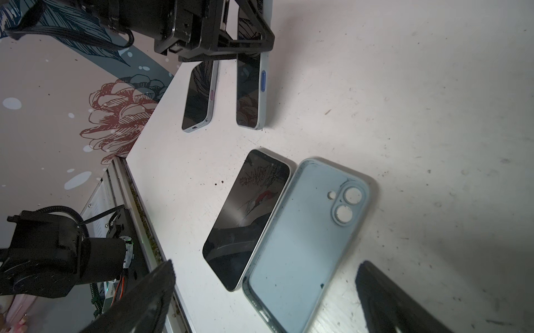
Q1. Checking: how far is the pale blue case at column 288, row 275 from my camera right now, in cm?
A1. The camera is 18.1 cm from the pale blue case at column 288, row 275.

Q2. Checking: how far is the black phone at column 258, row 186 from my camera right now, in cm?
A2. The camera is 22.5 cm from the black phone at column 258, row 186.

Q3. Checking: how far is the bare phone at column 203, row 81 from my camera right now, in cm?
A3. The camera is 36.6 cm from the bare phone at column 203, row 81.

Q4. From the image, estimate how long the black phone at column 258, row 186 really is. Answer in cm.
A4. 14.6 cm, roughly.

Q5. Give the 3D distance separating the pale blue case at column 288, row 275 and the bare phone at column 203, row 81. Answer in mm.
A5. That's roughly 344 mm.

